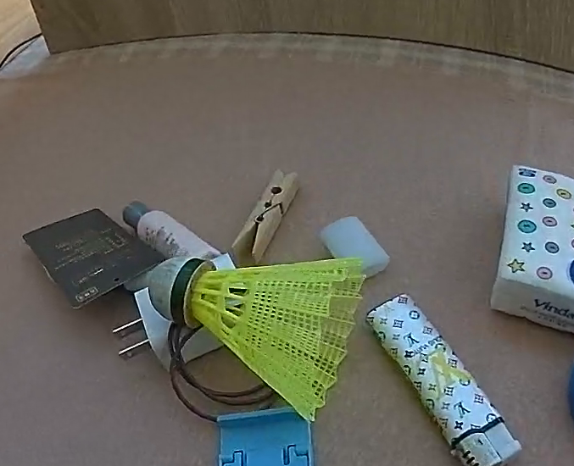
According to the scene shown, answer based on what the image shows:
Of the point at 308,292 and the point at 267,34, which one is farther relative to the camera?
the point at 267,34

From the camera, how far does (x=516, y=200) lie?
0.23 metres

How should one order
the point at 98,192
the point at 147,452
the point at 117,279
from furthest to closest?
1. the point at 98,192
2. the point at 117,279
3. the point at 147,452

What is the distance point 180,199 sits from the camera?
301mm

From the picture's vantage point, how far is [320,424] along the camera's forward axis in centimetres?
19.4

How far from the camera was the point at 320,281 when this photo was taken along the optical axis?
170mm

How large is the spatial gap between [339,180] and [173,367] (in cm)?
13.7

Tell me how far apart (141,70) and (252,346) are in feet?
1.12

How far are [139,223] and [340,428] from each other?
0.495 feet

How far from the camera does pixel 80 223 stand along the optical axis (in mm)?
297

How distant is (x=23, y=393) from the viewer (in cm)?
22.5

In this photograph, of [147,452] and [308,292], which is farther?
[147,452]

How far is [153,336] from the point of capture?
0.684ft

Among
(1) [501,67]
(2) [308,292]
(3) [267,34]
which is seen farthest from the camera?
(3) [267,34]

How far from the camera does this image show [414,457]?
0.588 feet

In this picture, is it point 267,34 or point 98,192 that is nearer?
point 98,192

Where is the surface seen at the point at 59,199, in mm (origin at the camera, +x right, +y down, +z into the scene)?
(-149, -28, 328)

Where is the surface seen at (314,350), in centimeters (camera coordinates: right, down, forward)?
(0.9, 3.6, 16.1)

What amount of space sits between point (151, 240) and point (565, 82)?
31.5cm

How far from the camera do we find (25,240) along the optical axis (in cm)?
28.5

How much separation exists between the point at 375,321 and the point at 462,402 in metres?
0.05

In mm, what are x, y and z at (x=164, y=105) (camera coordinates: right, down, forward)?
(-88, -100, 384)

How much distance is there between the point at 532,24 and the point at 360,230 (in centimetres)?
24.7
